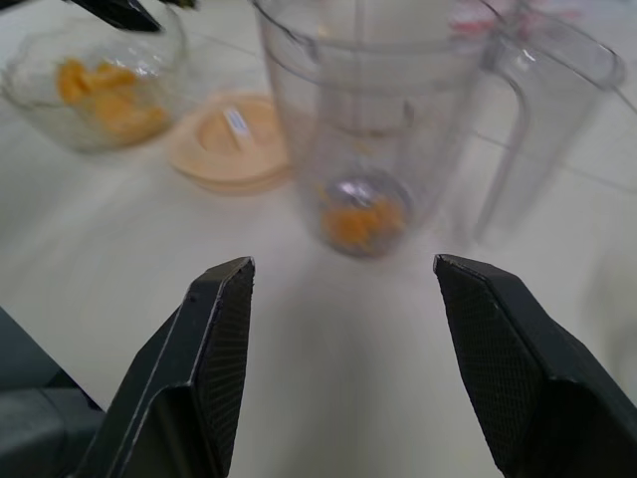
The estimated depth of the point at (47, 274) from the camera is 11.7 in.
Of the two, the point at (510, 227) and the point at (61, 85), the one nearest the camera is the point at (510, 227).
The estimated depth of the point at (209, 175) from the camera is 13.0 in.
Judging by eye, the point at (240, 138) is 13.5 in from the camera.
Along the camera's viewing axis, the point at (253, 125) is 13.7 in out.
